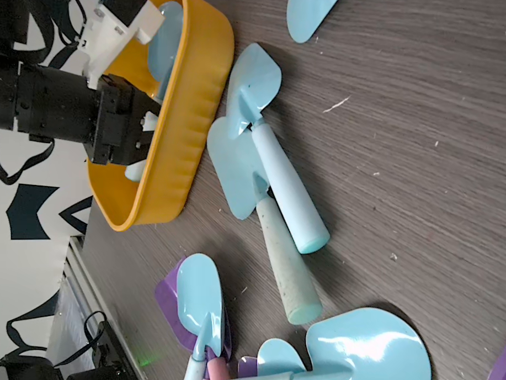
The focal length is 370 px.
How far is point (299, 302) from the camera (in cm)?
25.0
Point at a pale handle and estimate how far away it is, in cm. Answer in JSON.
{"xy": [302, 217], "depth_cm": 26.9}
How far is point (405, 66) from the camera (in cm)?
24.1
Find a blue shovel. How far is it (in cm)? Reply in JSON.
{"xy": [368, 353], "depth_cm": 24.7}
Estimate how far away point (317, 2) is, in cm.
27.1
